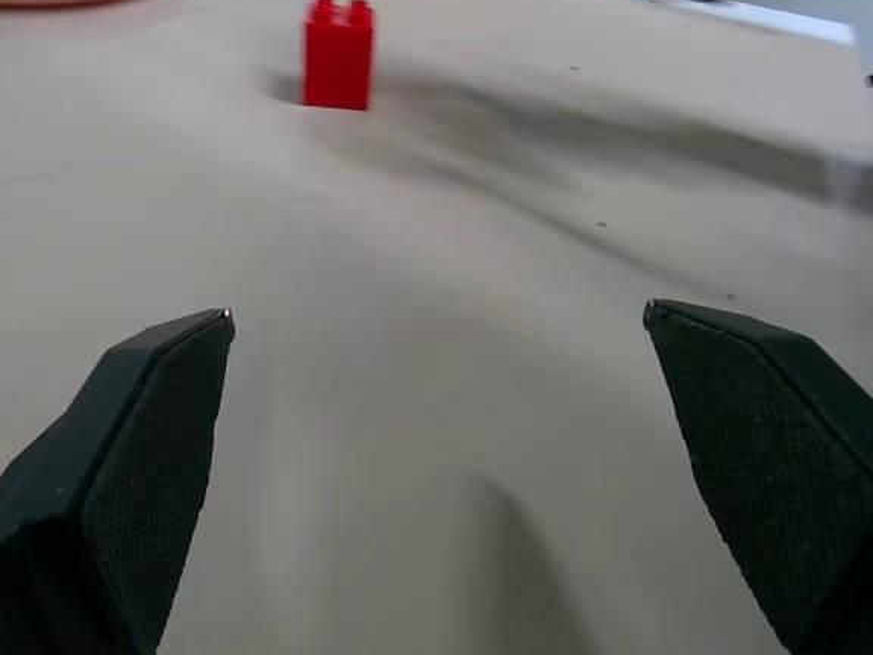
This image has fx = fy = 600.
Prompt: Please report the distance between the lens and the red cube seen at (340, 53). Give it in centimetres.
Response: 25.3 cm.

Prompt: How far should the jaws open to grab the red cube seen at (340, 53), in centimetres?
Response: 3.0 cm.

